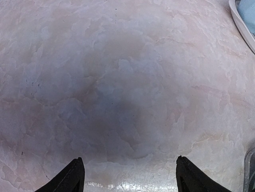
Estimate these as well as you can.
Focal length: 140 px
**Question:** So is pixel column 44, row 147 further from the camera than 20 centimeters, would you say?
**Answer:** no

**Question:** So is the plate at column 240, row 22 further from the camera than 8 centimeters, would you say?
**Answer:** yes

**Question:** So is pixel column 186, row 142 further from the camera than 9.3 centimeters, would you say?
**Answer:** yes

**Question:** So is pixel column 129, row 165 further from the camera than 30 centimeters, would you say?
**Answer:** no

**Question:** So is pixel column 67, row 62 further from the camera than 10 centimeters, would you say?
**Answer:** yes

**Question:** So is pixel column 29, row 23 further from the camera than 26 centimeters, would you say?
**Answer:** no

